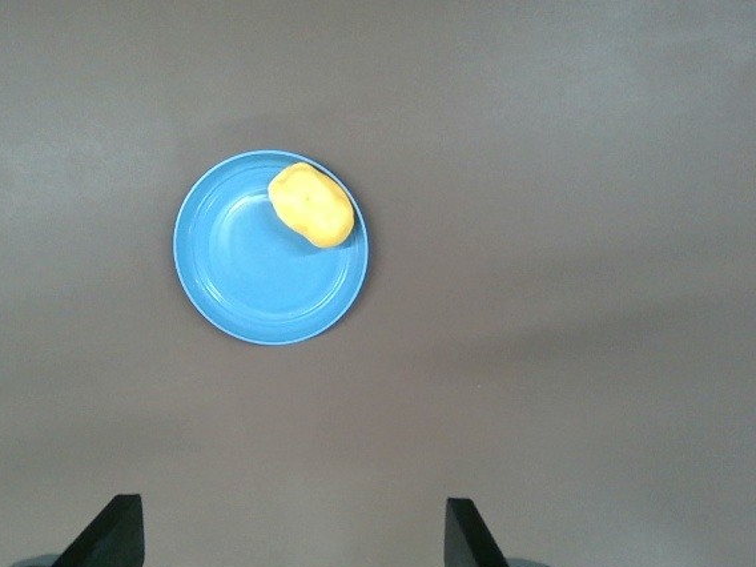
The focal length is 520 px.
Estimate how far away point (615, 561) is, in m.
0.64
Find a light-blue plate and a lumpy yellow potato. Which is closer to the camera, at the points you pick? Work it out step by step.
Light-blue plate: pixel (272, 289), depth ≈ 55.7 cm
Lumpy yellow potato: pixel (308, 198), depth ≈ 48.5 cm
Compare the depths: 48.5 < 55.7
Closer to the camera: lumpy yellow potato
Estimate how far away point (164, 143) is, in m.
0.53
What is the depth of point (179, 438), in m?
0.61
